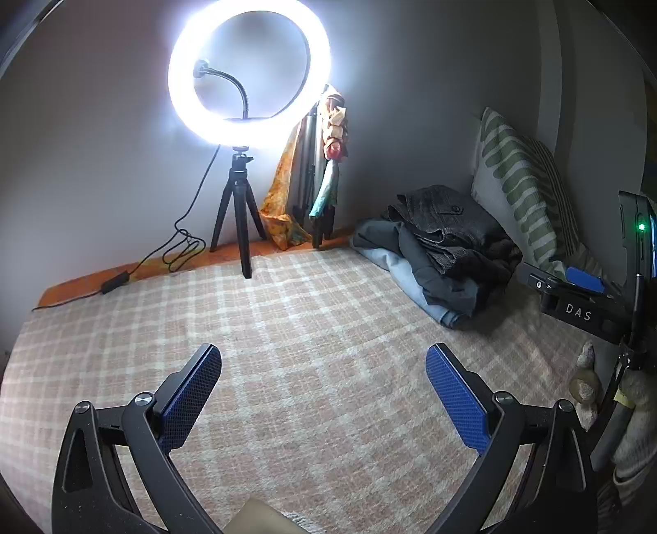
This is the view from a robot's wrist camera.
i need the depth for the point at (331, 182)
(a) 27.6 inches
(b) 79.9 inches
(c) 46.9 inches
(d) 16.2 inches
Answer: (d)
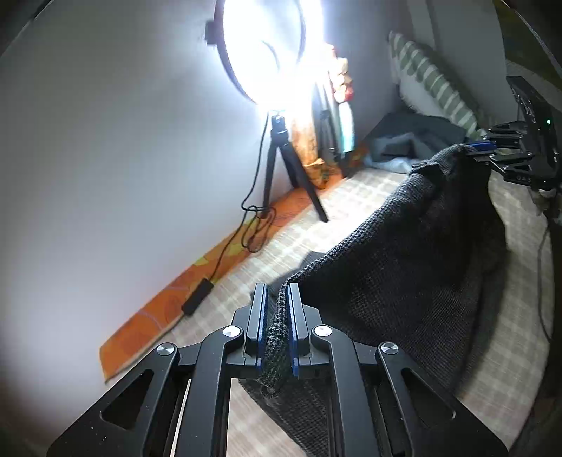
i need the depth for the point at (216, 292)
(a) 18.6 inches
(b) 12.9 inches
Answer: (b)
